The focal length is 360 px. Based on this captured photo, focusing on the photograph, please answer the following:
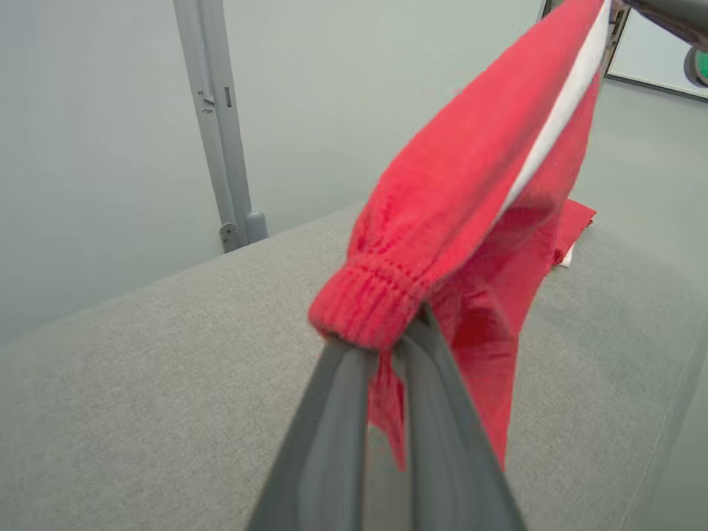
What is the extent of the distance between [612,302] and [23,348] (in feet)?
2.210

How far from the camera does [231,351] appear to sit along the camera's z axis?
35.4 centimetres

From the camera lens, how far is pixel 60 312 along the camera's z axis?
638mm

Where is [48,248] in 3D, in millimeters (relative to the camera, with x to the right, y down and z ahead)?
(-495, -28, 581)

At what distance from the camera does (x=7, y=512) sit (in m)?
0.244

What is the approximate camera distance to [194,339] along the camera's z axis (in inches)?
14.41

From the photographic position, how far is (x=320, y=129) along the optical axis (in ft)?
2.651

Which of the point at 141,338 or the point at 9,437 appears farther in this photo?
the point at 141,338

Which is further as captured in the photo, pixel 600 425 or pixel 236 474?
pixel 600 425

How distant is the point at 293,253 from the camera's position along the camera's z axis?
488 mm

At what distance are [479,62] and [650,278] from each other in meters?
0.818

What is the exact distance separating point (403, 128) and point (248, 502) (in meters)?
0.923

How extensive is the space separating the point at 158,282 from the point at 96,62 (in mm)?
338

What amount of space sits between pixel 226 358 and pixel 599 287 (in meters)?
0.470

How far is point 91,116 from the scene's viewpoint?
530 mm

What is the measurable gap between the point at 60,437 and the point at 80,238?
43.1 centimetres

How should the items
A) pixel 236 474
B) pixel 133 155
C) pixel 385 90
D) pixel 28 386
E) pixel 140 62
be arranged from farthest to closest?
pixel 385 90
pixel 133 155
pixel 140 62
pixel 28 386
pixel 236 474

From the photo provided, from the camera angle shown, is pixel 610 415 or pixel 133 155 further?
pixel 133 155

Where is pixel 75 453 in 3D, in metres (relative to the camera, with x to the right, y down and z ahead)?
(-0.214, 0.145, 0.277)

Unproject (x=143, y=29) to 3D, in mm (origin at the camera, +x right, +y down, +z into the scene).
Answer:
(-311, -349, 514)

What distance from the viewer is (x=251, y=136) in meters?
0.717

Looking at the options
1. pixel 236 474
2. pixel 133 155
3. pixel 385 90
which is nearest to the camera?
pixel 236 474

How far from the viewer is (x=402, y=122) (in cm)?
95.6
